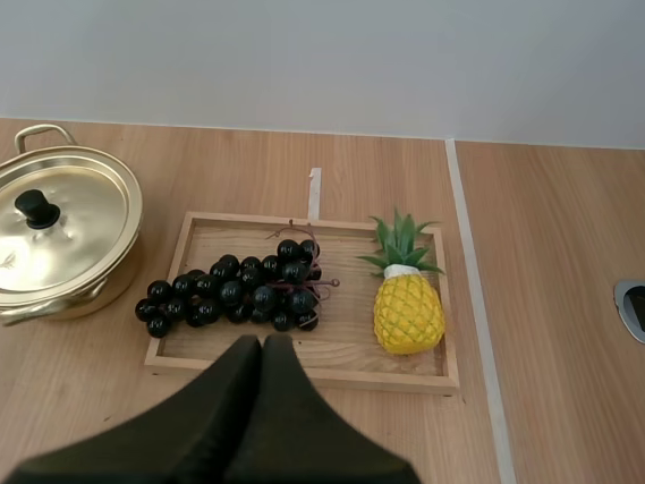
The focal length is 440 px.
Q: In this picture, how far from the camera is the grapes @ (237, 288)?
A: ~370 mm
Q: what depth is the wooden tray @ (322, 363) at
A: ~386 mm
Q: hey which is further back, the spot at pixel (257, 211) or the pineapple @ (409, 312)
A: The spot at pixel (257, 211)
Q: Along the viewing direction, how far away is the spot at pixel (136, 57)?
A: ~467 mm
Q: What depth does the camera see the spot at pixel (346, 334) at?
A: ~400 mm
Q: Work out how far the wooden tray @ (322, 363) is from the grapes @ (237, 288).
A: ~99 mm
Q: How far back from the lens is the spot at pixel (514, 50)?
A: ~442 mm
